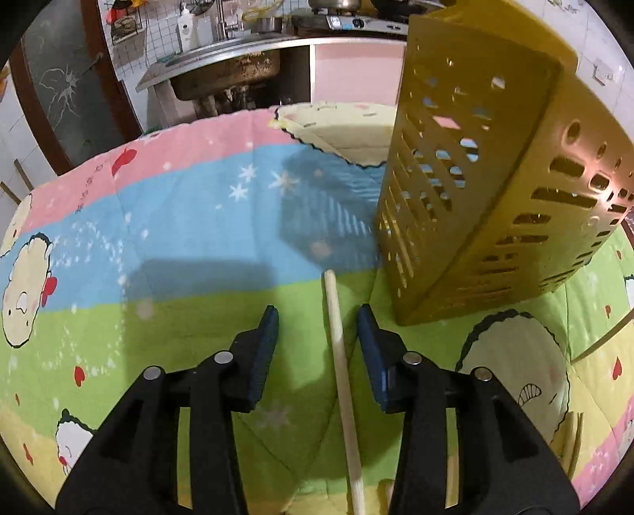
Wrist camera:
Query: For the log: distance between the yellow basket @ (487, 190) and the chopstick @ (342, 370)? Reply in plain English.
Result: Looks like 9.6 cm.
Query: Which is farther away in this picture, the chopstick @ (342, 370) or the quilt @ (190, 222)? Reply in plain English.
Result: The quilt is more distant.
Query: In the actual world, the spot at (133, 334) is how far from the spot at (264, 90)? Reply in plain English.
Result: Somewhere around 127.0 cm.
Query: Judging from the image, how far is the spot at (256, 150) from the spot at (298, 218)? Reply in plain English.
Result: About 8.0 cm apart.
